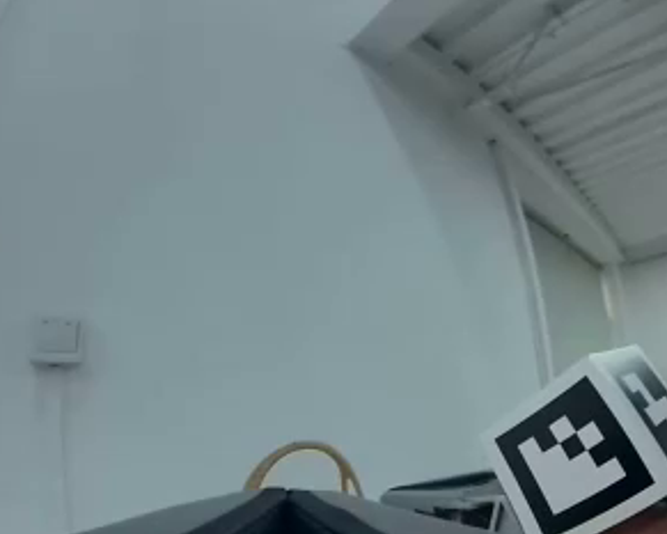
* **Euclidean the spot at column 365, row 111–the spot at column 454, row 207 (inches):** 21
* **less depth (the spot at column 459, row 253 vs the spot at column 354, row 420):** spot at column 354, row 420
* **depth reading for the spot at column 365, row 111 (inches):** 48
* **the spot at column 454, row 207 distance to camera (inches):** 57
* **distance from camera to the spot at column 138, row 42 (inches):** 29
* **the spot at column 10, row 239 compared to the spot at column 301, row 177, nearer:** spot at column 10, row 239
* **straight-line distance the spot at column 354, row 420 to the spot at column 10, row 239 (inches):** 32
